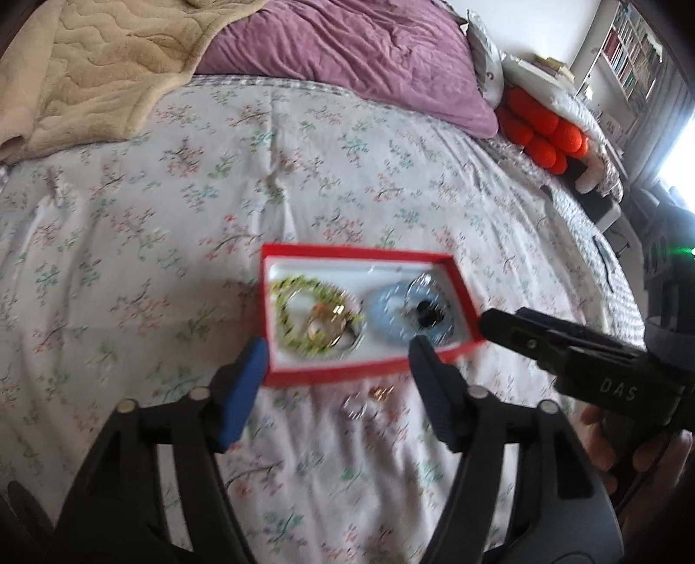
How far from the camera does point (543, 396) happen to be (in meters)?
0.236

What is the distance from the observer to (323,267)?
207 millimetres

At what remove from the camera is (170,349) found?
16.6 cm

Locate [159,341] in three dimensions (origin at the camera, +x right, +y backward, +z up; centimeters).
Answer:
(-13.4, -16.6, -5.2)

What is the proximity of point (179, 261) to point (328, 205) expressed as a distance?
171mm

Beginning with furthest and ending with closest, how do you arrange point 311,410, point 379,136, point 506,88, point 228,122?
point 506,88 > point 379,136 > point 228,122 > point 311,410

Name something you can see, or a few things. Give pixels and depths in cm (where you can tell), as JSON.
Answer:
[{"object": "silver ring", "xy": [355, 407]}, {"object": "red box", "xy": [347, 253], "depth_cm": 21.0}, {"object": "gold ring", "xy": [381, 392]}, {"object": "yellow-green bead bracelet", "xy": [287, 318]}, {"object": "pale blue bead bracelet", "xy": [389, 323]}]

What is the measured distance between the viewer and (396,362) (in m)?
0.174

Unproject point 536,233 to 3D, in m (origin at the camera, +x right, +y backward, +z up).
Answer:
(0.409, -0.430, 0.081)

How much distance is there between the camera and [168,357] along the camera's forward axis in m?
0.163

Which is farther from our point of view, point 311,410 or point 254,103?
point 254,103

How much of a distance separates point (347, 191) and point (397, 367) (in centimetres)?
22.1

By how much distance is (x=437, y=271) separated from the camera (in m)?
0.243

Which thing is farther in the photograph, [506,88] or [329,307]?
[506,88]

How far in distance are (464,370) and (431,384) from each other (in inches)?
7.21

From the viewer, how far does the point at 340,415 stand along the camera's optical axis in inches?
7.27

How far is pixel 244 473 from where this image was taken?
0.139 m

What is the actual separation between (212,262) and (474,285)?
0.961ft
